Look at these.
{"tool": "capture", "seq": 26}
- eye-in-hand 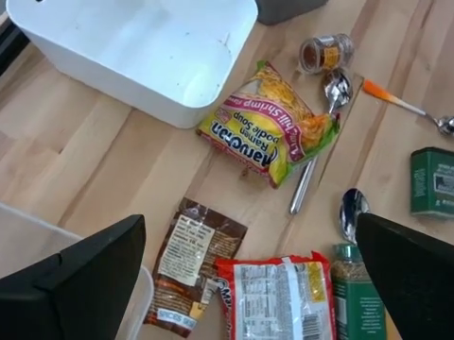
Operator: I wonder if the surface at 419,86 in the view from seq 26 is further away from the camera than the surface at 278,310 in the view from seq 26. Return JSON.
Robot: {"value": true}
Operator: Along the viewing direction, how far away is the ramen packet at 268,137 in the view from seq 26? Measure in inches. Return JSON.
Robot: {"value_in": 11.7}
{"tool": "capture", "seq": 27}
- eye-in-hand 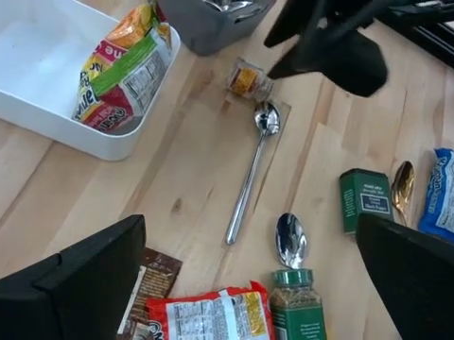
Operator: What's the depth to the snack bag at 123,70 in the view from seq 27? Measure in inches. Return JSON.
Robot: {"value_in": 9.6}
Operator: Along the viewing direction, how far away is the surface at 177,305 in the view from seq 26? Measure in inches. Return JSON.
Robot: {"value_in": 10.8}
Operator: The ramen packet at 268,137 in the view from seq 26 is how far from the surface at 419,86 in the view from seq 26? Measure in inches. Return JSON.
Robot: {"value_in": 10.7}
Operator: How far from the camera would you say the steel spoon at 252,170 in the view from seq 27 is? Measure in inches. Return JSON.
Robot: {"value_in": 14.7}
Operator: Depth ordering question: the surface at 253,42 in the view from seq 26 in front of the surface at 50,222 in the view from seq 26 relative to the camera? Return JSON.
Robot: {"value": false}
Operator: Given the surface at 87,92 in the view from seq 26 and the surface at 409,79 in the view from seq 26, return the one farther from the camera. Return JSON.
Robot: {"value": "surface at 409,79 in the view from seq 26"}
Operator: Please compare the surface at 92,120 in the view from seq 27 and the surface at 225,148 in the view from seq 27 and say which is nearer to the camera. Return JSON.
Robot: {"value": "surface at 92,120 in the view from seq 27"}
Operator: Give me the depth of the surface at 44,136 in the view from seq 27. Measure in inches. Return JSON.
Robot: {"value_in": 12.2}
